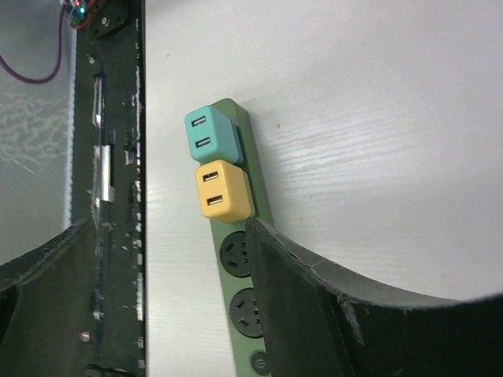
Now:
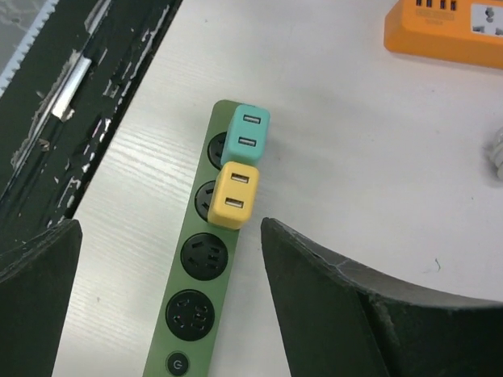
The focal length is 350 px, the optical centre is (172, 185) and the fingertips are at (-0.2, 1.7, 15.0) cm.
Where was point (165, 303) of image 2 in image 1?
[228, 310]
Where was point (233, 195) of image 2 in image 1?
[211, 194]
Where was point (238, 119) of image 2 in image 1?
[189, 129]
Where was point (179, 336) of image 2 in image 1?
[250, 335]
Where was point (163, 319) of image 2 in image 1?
[232, 325]
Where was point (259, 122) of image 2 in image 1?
[205, 119]
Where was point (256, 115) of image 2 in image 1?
[200, 115]
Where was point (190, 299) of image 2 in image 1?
[245, 299]
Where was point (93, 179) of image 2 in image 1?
[147, 234]
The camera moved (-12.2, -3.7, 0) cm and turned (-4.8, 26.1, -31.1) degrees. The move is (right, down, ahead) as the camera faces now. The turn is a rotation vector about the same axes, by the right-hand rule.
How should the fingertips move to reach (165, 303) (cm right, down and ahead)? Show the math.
In image 1: (228, 310)
Lens distortion: small
Corrected for the turn = (228, 310) rotated by (4.8, -26.1, 31.1) degrees = (3, 254)
Disparity in x = 3 - 165 = -162 px
Pixels from centre = 3 - 172 = -169 px
Depth = (focal length * move right - pixels from centre * move ahead) / disparity = (350 * (-12.2) - (-169) * 0) / (-162) = (-4270 - 0) / (-162) = -4270 / (-162) = 26.4 cm
Right of the camera = (x - centre x) * depth / focal length = (165 - 172) * 26.4 / 350 = -0.5 cm
Down from the camera = (y - centre y) * depth / focal length = (303 - 185) * 26.4 / 350 = 8.9 cm
From the fingertips = (right, down, depth) - fingertips = (-0.5, 8.9, 26.4) - (-0.2, 1.7, 15.0) = (-0.3, 7.2, 11.4) cm
Between the fingers? no
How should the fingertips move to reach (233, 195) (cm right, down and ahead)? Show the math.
In image 1: (211, 194)
Lens distortion: small
Corrected for the turn = (211, 194) rotated by (4.8, -26.1, 31.1) degrees = (52, 141)
Disparity in x = 52 - 233 = -181 px
Pixels from centre = 52 - 172 = -120 px
Depth = (focal length * move right - pixels from centre * move ahead) / disparity = (350 * (-12.2) - (-120) * 0) / (-181) = (-4270 - 0) / (-181) = -4270 / (-181) = 23.6 cm
Right of the camera = (x - centre x) * depth / focal length = (233 - 172) * 23.6 / 350 = 4.1 cm
Down from the camera = (y - centre y) * depth / focal length = (195 - 185) * 23.6 / 350 = 0.7 cm
From the fingertips = (right, down, depth) - fingertips = (4.1, 0.7, 23.6) - (-0.2, 1.7, 15.0) = (4.3, -1.0, 8.6) cm
Between the fingers? no
